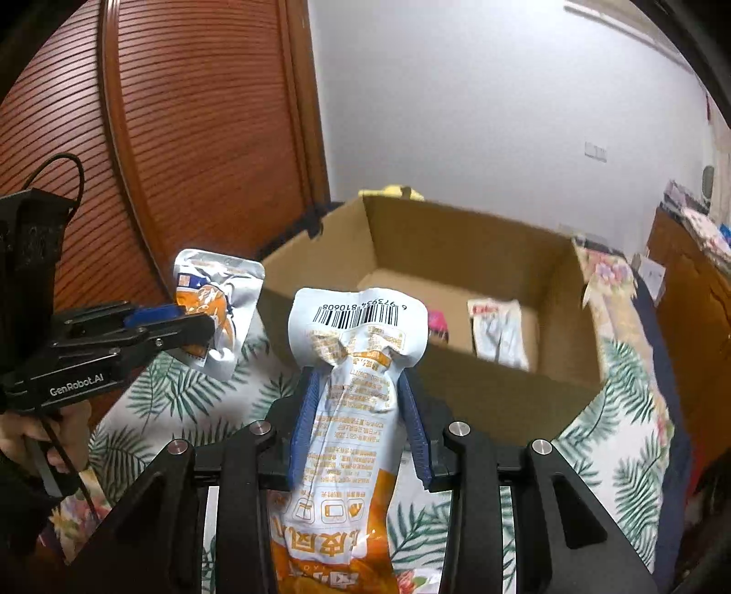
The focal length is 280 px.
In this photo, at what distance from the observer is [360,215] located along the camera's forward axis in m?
0.40

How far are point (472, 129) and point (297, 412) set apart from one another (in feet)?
6.33

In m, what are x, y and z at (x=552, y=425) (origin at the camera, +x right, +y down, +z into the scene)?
(0.154, 0.097, 0.167)

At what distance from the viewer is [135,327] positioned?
123mm

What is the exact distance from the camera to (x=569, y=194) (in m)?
1.37

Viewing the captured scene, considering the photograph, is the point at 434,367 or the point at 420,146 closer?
the point at 434,367

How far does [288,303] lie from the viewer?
0.23 metres

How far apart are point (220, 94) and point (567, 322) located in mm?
993

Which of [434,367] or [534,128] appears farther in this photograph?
[534,128]

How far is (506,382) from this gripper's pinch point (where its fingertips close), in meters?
0.10

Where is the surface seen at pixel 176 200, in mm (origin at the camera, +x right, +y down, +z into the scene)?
(-504, -283, 626)

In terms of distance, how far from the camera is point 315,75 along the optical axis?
159.2 centimetres

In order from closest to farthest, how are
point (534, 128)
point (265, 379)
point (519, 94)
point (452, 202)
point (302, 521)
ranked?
1. point (302, 521)
2. point (265, 379)
3. point (519, 94)
4. point (534, 128)
5. point (452, 202)

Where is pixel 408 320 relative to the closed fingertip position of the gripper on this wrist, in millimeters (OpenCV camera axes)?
(23, -28, 2)

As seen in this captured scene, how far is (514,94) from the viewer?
116.0cm

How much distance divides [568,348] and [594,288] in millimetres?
65

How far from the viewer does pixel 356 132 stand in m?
1.81

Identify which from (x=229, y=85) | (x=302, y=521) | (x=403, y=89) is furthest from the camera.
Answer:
(x=403, y=89)

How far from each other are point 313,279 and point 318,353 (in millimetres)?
224

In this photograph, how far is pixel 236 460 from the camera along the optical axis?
63 mm

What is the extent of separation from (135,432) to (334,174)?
223.5 cm

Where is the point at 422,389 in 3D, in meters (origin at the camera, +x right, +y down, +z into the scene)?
(0.025, 0.033, 0.103)

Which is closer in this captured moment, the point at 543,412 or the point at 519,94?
the point at 543,412

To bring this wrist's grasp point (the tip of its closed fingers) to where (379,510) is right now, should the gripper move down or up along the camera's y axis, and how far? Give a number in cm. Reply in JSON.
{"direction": "down", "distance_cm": 4.5}

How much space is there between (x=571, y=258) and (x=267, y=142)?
0.99 metres

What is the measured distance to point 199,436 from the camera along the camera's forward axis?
247 millimetres

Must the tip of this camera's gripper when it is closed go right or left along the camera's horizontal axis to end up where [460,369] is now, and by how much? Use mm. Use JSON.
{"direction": "right", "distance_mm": 68}
